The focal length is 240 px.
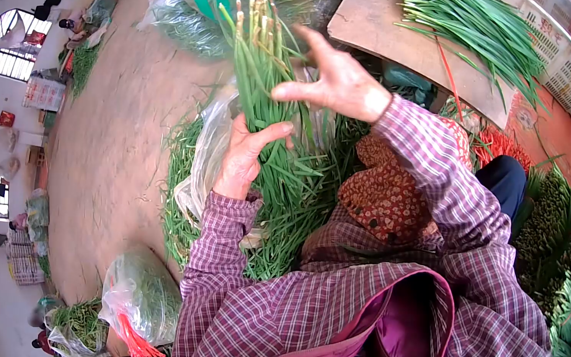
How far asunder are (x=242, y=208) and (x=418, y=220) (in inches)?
11.34

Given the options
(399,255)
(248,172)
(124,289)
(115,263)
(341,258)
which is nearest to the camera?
(248,172)

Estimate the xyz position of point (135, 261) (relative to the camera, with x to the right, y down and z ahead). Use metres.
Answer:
(-0.674, 0.385, 0.868)

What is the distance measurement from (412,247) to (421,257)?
0.101ft

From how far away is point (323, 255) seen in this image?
0.424m

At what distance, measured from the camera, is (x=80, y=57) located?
2.245 m

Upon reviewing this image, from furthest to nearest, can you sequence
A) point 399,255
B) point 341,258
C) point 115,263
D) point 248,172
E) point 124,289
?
point 115,263 > point 124,289 > point 341,258 > point 399,255 > point 248,172

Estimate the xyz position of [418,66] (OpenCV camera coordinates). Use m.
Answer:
(0.261, -0.213, 0.364)

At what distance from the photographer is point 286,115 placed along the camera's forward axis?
311 mm

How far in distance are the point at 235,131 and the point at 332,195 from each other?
449mm

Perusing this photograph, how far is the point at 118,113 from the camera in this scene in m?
1.479

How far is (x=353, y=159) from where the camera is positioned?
68.9 cm

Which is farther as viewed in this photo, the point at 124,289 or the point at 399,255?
the point at 124,289

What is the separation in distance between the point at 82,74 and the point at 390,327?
405.2 centimetres

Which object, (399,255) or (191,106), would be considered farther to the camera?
(191,106)

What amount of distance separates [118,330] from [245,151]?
1.116m

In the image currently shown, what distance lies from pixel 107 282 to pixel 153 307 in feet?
1.320

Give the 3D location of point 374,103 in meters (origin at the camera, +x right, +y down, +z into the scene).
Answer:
(0.091, -0.074, 0.216)

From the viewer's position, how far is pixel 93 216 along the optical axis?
1514mm

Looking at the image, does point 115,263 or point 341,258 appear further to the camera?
point 115,263

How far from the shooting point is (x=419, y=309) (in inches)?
7.41

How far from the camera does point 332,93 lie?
230mm

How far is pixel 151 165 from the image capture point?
1.203 m
